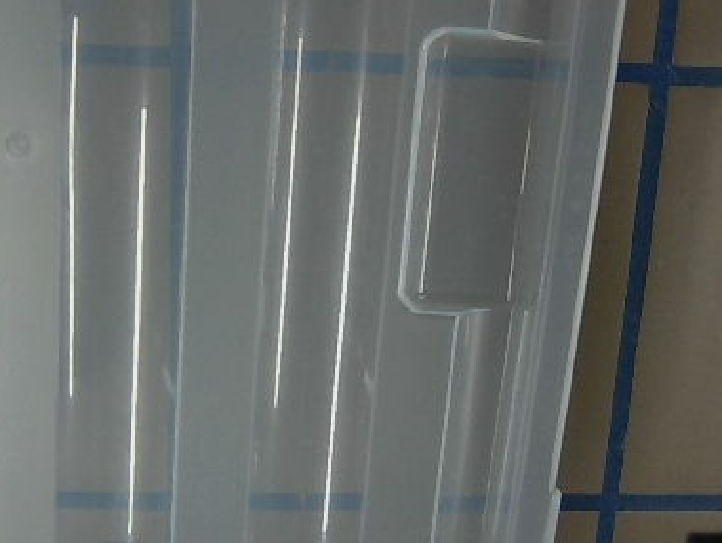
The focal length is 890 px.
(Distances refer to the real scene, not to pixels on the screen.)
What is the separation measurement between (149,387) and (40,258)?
8.8 cm

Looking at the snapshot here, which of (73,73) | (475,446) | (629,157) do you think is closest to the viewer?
(73,73)

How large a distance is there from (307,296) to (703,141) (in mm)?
221

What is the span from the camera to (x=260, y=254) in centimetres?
45.7

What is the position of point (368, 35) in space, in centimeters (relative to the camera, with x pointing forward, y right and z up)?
(43.3, 0.4, 11.6)

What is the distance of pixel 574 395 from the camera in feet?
1.619

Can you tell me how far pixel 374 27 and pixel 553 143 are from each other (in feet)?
0.360

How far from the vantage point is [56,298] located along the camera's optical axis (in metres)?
0.453

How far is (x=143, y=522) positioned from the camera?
492 mm

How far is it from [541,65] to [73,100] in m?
0.233

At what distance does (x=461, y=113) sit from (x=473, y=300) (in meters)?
0.099

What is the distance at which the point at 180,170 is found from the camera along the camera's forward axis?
442 mm

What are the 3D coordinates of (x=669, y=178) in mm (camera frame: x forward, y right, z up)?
(464, 161, 49)

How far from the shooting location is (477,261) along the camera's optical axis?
1.533 feet

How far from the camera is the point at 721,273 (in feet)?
1.577

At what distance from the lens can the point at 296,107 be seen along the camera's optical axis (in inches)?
17.27

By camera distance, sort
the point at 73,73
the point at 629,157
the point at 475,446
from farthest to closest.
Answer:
1. the point at 475,446
2. the point at 629,157
3. the point at 73,73

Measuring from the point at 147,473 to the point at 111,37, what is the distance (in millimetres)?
232

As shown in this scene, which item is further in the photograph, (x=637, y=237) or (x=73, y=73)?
(x=637, y=237)

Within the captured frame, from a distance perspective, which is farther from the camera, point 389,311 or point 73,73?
point 389,311

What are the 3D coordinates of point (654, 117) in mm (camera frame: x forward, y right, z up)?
(455, 150, 79)

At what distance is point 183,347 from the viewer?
0.467 metres
